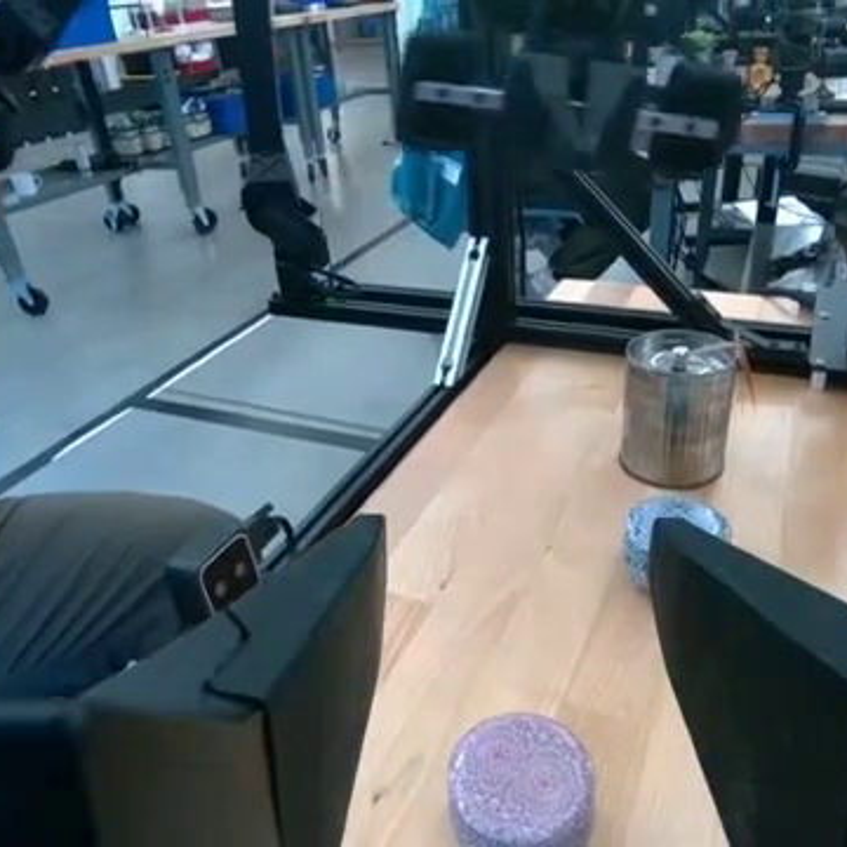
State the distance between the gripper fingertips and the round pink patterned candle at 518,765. 0.246m.
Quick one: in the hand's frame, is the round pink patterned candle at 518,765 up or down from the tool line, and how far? 0.193m down.
